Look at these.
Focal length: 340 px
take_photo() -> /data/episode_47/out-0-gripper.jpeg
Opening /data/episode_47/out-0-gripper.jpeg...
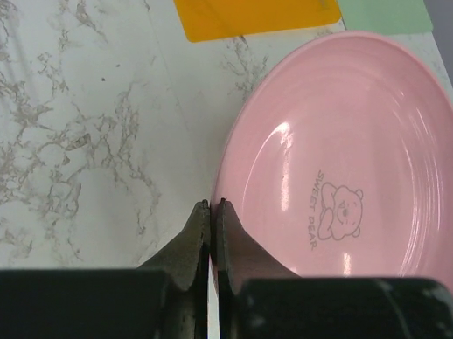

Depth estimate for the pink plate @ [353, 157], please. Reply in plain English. In camera coordinates, the pink plate @ [353, 157] has a depth of 21.0 cm.
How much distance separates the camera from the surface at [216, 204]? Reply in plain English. The surface at [216, 204] is at a depth of 14.1 cm.
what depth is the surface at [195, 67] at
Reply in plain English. The estimated depth of the surface at [195, 67] from the camera is 39.5 cm.
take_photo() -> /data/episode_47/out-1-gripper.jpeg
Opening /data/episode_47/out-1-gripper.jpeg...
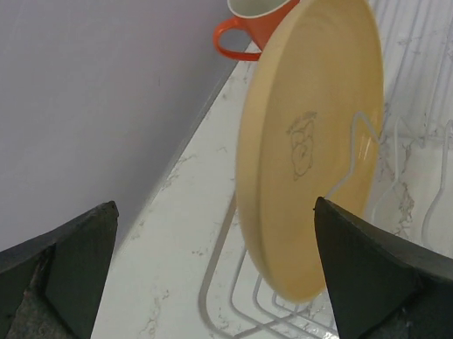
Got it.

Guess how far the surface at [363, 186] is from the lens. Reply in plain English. In this image, the depth of the surface at [363, 186] is roughly 28.8 cm.
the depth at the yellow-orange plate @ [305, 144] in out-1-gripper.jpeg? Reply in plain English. The yellow-orange plate @ [305, 144] in out-1-gripper.jpeg sits 23.0 cm from the camera.
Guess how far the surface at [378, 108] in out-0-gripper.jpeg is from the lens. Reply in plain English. The surface at [378, 108] in out-0-gripper.jpeg sits 21.3 cm from the camera.
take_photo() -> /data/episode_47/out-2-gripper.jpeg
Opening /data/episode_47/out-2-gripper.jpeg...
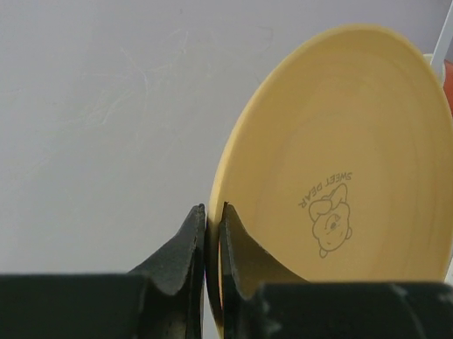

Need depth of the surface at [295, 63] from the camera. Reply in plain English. The surface at [295, 63] appears at a camera distance of 14.7 cm.
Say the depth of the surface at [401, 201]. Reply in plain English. The camera is separated from the surface at [401, 201] by 22.3 cm.
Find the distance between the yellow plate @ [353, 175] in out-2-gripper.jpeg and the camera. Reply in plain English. The yellow plate @ [353, 175] in out-2-gripper.jpeg has a depth from the camera of 20.2 cm.
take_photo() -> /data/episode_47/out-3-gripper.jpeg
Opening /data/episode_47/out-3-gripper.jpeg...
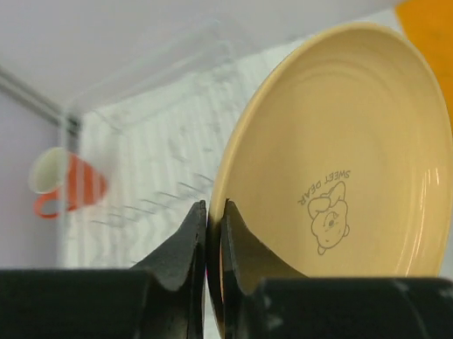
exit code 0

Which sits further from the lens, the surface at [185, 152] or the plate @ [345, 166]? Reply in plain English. When the plate @ [345, 166] and the surface at [185, 152] are compared by camera distance, the farther is the surface at [185, 152].
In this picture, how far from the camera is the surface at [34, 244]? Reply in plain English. The surface at [34, 244] appears at a camera distance of 60.9 cm.
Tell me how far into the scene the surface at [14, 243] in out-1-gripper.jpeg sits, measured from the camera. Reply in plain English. The distance between the lens and the surface at [14, 243] in out-1-gripper.jpeg is 37.6 cm.
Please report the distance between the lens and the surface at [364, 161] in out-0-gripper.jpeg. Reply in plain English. The surface at [364, 161] in out-0-gripper.jpeg appears at a camera distance of 21.5 cm.
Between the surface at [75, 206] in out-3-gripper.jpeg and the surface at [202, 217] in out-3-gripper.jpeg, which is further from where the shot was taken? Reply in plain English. Depth comparison of the surface at [202, 217] in out-3-gripper.jpeg and the surface at [75, 206] in out-3-gripper.jpeg: the farther is the surface at [75, 206] in out-3-gripper.jpeg.
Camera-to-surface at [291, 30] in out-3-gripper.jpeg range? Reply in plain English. Looking through the camera, the surface at [291, 30] in out-3-gripper.jpeg is about 57.0 cm away.
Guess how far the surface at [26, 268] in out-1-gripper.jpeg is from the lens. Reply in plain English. Measured from the camera, the surface at [26, 268] in out-1-gripper.jpeg is 7.9 cm away.
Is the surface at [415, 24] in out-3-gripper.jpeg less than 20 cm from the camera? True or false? False
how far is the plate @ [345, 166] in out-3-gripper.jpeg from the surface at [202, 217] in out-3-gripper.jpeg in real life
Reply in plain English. Going straight from the surface at [202, 217] in out-3-gripper.jpeg to the plate @ [345, 166] in out-3-gripper.jpeg covers 11.1 cm.
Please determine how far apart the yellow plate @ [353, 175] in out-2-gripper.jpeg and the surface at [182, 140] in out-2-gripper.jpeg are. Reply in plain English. The 3D distance between the yellow plate @ [353, 175] in out-2-gripper.jpeg and the surface at [182, 140] in out-2-gripper.jpeg comes to 23.3 cm.
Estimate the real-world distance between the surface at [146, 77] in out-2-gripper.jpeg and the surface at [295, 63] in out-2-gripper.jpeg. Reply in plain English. The distance of the surface at [146, 77] in out-2-gripper.jpeg from the surface at [295, 63] in out-2-gripper.jpeg is about 26.2 cm.
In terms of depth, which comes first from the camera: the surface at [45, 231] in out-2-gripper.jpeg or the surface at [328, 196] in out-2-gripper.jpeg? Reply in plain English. The surface at [45, 231] in out-2-gripper.jpeg and the surface at [328, 196] in out-2-gripper.jpeg differ in depth, and the closer of them is the surface at [328, 196] in out-2-gripper.jpeg.
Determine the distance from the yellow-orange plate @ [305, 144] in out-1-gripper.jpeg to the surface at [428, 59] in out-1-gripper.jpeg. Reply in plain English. A straight line from the yellow-orange plate @ [305, 144] in out-1-gripper.jpeg to the surface at [428, 59] in out-1-gripper.jpeg would be 19.1 cm long.
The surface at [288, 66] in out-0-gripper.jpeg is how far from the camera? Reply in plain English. The z-distance from the camera to the surface at [288, 66] in out-0-gripper.jpeg is 16.4 cm.
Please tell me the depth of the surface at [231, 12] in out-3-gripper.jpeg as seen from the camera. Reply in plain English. The depth of the surface at [231, 12] in out-3-gripper.jpeg is 53.1 cm.
